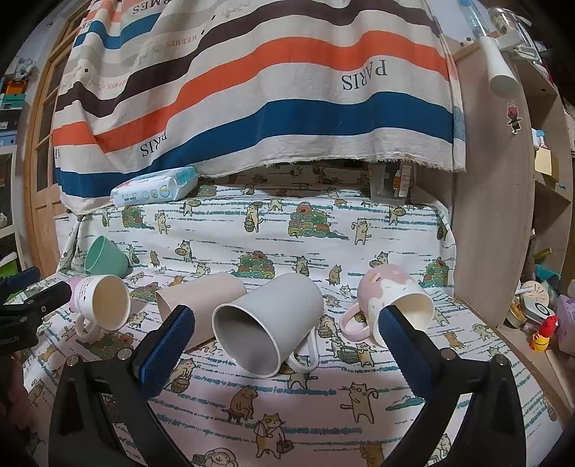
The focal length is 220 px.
pixel of the grey mug	(x=266, y=323)
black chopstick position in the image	Black chopstick not found.
less depth (the spot at pixel (x=224, y=293) vs the spot at pixel (x=228, y=422))	The spot at pixel (x=228, y=422).
the spot at pixel (x=327, y=74) distance from viewpoint	32 cm.
beige cup position in the image	(x=201, y=302)
